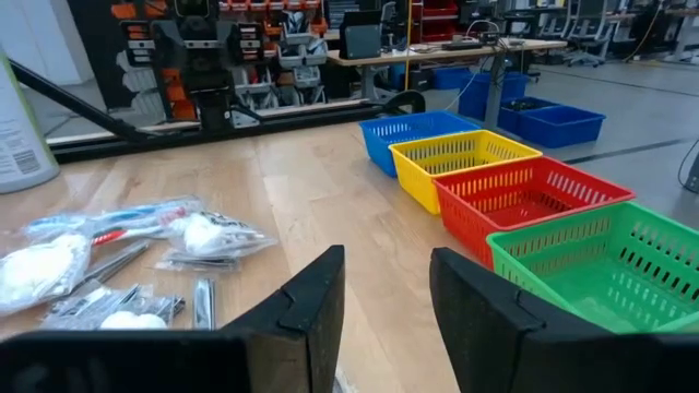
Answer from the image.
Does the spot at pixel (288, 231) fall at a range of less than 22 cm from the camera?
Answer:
No.
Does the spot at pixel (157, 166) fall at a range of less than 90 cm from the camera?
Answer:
Yes.
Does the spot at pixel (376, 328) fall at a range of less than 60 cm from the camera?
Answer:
Yes.
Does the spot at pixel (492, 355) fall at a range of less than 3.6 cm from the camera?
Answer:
No.
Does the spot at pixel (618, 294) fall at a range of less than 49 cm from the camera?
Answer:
Yes.
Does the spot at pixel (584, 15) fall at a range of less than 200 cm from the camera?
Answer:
No.
